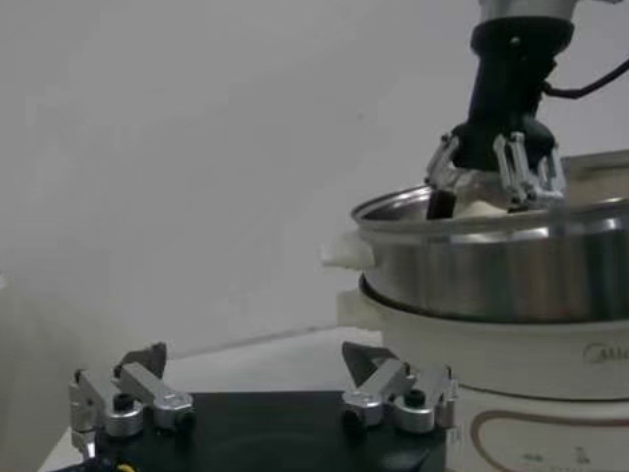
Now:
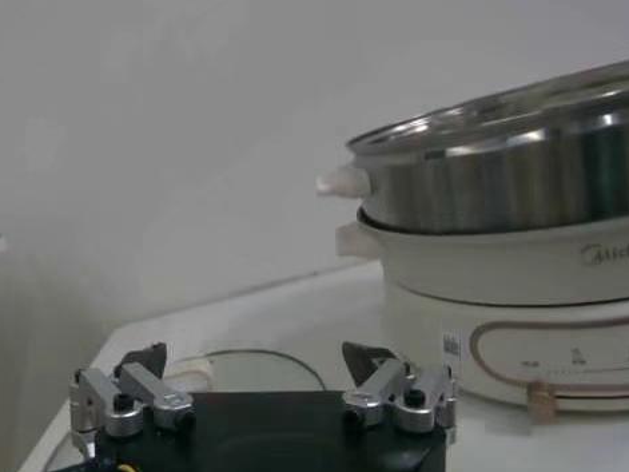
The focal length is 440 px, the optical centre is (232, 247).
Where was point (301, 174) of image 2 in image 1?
[302, 230]
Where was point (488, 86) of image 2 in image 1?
hidden
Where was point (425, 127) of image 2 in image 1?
[427, 197]
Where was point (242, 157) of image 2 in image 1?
[245, 209]
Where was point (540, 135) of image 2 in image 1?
[544, 232]
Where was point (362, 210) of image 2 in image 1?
[364, 279]
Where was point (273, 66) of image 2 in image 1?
[280, 124]
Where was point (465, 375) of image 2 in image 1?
[465, 461]
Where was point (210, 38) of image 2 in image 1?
[221, 94]
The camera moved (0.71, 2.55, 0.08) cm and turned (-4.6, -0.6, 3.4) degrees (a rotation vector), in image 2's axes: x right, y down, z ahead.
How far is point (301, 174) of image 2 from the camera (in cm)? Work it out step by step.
Same point in image 1: (302, 230)
Lens distortion: small
Corrected for the turn = (302, 230) rotated by (4.6, 0.6, -3.4) degrees = (305, 190)
Disparity in y = 190 - 174 = 16 px
Pixels from centre = 190 - 247 = -57 px
Depth = (focal length * move down - pixels from centre * move ahead) / disparity = (440 * 2.55 - (-57) * 0.08) / 16 = (1122 - (-4.56)) / 16 = 1126.56 / 16 = 70.4 cm
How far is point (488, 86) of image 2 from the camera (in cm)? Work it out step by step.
Same point in image 1: hidden, so can't triangulate
Estimated depth ~ 65.7 cm
